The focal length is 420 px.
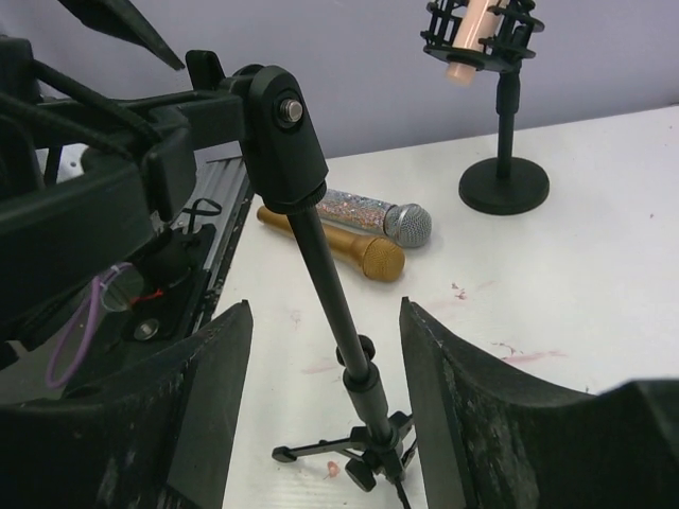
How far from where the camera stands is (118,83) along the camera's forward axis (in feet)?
2.20

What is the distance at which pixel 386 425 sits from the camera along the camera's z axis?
244 millimetres

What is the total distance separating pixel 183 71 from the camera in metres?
0.65

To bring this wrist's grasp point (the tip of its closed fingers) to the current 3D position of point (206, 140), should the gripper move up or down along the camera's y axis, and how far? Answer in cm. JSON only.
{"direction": "up", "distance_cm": 5.0}

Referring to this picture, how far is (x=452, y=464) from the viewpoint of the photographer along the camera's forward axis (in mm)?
80

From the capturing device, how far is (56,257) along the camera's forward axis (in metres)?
0.07

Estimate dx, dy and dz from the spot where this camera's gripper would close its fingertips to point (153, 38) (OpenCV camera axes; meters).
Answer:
(-0.074, -0.112, 0.026)

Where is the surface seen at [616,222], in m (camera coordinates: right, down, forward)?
(0.308, -0.039, 0.463)

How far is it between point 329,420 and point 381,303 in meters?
0.14

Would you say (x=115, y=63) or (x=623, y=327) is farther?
(x=115, y=63)

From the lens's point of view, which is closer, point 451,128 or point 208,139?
point 208,139

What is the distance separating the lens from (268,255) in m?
0.55

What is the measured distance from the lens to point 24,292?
0.06 m

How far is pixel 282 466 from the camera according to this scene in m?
0.35

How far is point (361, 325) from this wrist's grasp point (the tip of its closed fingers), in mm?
293

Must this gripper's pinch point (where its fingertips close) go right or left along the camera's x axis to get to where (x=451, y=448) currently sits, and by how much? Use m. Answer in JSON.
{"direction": "right", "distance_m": 0.027}

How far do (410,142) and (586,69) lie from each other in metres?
0.28

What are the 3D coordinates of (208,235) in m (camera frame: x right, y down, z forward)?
(-0.192, -0.030, 0.597)

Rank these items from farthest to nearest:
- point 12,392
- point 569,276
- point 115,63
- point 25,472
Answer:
point 115,63 → point 12,392 → point 569,276 → point 25,472

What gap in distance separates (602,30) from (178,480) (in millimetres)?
735

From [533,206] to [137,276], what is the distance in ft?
1.72

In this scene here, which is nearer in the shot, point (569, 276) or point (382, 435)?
point (382, 435)

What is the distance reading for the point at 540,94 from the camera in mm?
646

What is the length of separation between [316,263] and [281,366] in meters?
0.29

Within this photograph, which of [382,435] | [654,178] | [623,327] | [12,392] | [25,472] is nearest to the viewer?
[25,472]

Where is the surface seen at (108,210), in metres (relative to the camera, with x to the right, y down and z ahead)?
(-0.041, -0.008, 0.073)

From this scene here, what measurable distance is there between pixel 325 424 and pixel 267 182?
0.29 meters
